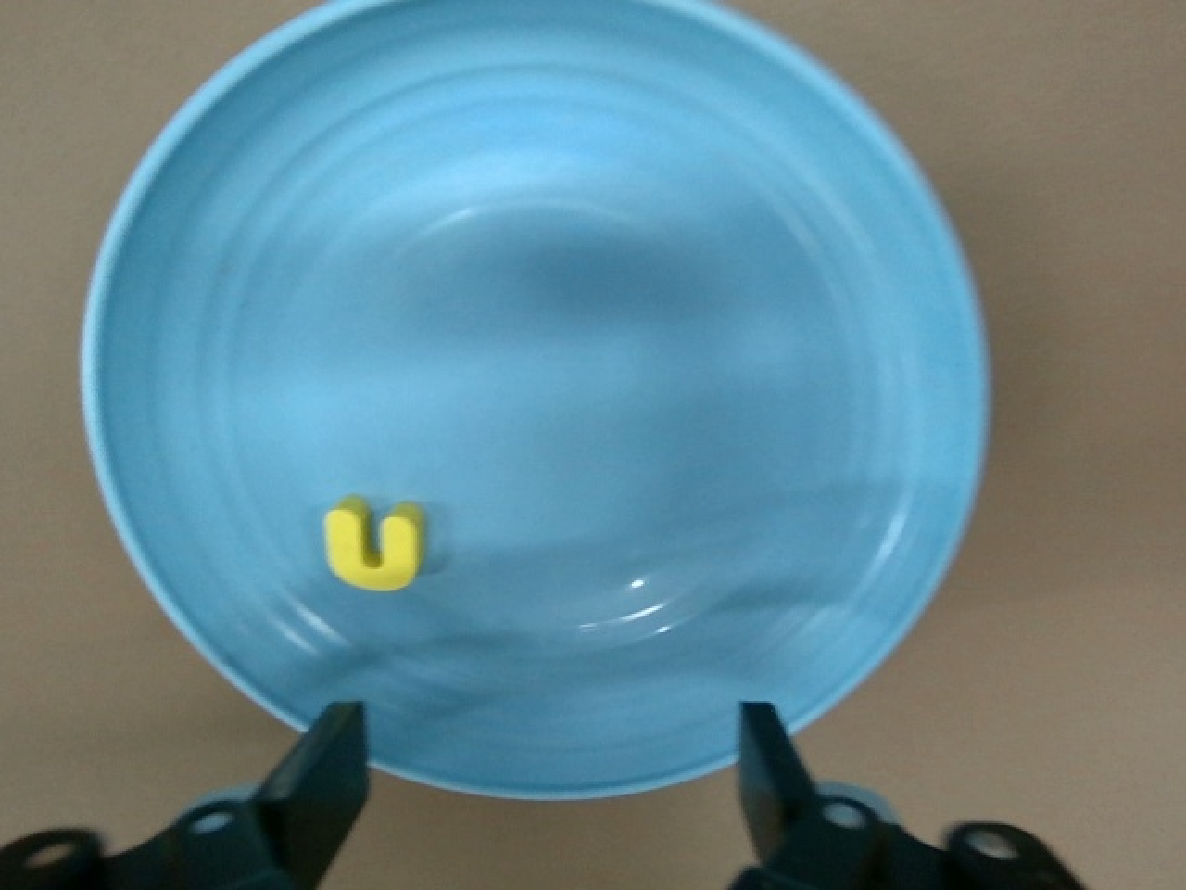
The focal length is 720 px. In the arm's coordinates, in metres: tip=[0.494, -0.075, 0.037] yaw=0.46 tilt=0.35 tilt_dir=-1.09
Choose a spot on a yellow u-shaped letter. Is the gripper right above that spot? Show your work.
Yellow u-shaped letter: at (375, 542)
Going straight down, the gripper lands at: (559, 624)
Offset right in the picture ≈ -0.047 m
Offset up in the picture ≈ 0.028 m
Picture right, in the arm's axes = (cos(yaw), sin(yaw)) = (cos(0.46), sin(0.46)) = (0.896, 0.444)
Picture up, in the arm's axes = (-sin(yaw), cos(yaw)) = (-0.444, 0.896)
Move = offset right × picture right + offset up × picture up = -0.047 × (0.896, 0.444) + 0.028 × (-0.444, 0.896) = (-0.055, 0.004) m
Goal = tip + move = (0.494, -0.075) + (-0.055, 0.004) = (0.439, -0.071) m
Length of the move = √((-0.055)² + 0.004²) = 0.055 m
Lined up (within 0.02 m)? 0.055 ≥ 0.02, so no
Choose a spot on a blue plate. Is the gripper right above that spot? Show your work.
Blue plate: at (890, 225)
Going straight down, the gripper lands at: (559, 624)
Offset right in the picture ≈ 0.071 m
Offset up in the picture ≈ 0.105 m
Picture right, in the arm's axes = (cos(yaw), sin(yaw)) = (cos(0.46), sin(0.46)) = (0.896, 0.444)
Picture up, in the arm's axes = (-sin(yaw), cos(yaw)) = (-0.444, 0.896)
Move = offset right × picture right + offset up × picture up = 0.071 × (0.896, 0.444) + 0.105 × (-0.444, 0.896) = (0.017, 0.126) m
Goal = tip + move = (0.494, -0.075) + (0.017, 0.126) = (0.511, 0.051) m
Length of the move = √(0.017² + 0.126²) = 0.127 m
Lined up (within 0.02 m)? 0.127 ≥ 0.02, so no
